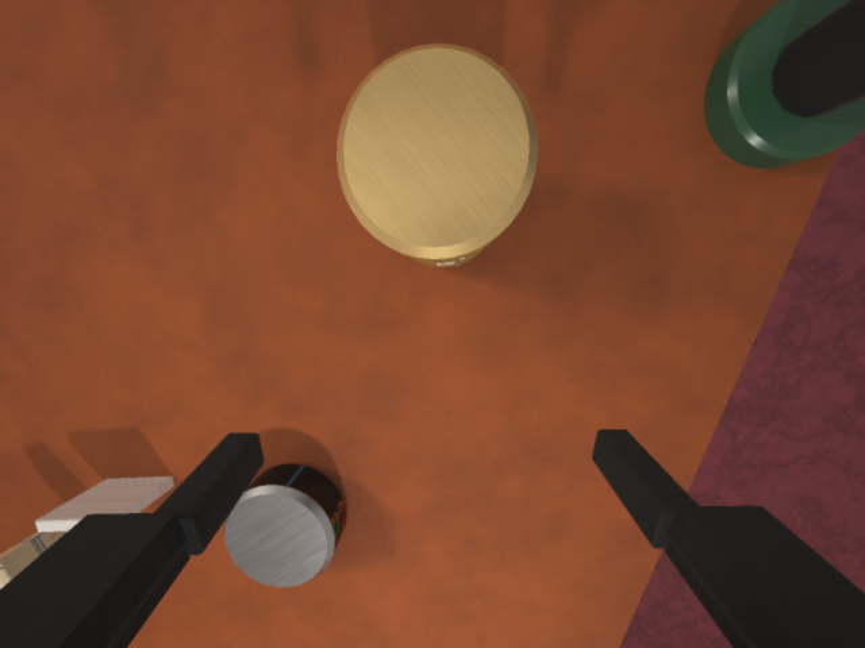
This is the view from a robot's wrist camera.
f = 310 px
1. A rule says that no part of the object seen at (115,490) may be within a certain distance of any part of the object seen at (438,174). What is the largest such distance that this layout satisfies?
0.274 meters.
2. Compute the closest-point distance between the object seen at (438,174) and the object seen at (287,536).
0.184 meters.
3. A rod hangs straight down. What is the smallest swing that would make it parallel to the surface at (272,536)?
90°.
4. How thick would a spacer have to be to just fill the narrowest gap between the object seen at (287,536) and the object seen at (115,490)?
0.066 meters.
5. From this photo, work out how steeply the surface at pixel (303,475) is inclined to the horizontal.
90°.
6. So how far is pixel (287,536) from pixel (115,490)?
0.152 meters.
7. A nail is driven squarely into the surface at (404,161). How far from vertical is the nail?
0°.
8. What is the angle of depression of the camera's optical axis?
81°.
